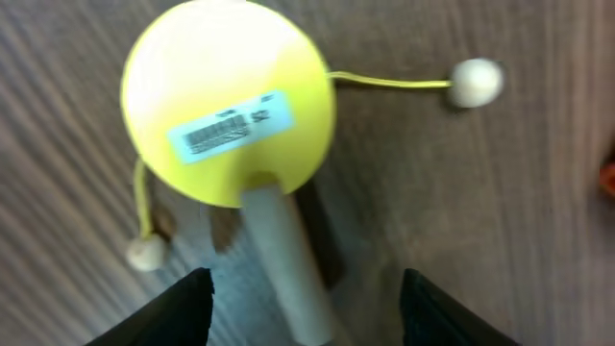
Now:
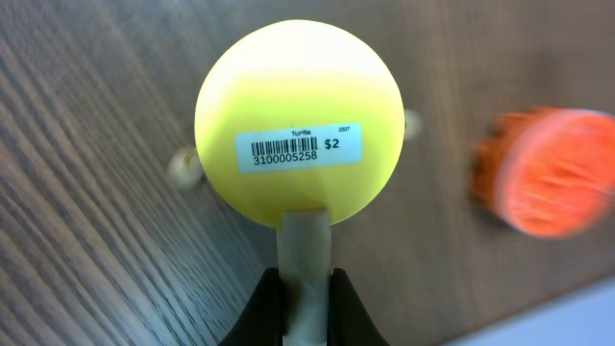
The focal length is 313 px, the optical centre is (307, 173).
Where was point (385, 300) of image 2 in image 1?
hidden
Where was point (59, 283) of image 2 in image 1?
[76, 273]
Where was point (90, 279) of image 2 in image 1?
[109, 271]
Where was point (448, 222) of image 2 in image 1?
[555, 227]
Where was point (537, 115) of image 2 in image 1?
out of view
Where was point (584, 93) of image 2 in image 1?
out of view
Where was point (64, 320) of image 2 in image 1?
[86, 311]
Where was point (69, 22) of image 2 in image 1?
out of view
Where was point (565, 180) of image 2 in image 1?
out of view
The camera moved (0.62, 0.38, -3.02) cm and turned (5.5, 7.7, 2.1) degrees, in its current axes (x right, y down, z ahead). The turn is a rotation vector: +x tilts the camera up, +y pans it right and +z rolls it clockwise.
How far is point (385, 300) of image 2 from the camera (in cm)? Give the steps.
Same point in image 1: hidden, so can't triangulate
Depth: about 15.6 cm
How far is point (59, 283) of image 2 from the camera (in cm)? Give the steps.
Same point in image 1: (76, 273)
Lens distortion: small
Without the rotation = (76, 273) rotated by (-5.5, -7.7, -2.1) degrees = (-3, 333)
Disparity in x = -3 - 59 = -62 px
Pixels from centre = -3 - 307 = -310 px
Depth = (focal length * move right - pixels from centre * move ahead) / disparity = (313 * 0.62 - (-310) * (-3.02)) / (-62) = (194.06 - 936.2) / (-62) = -742.14 / (-62) = 12.0 cm
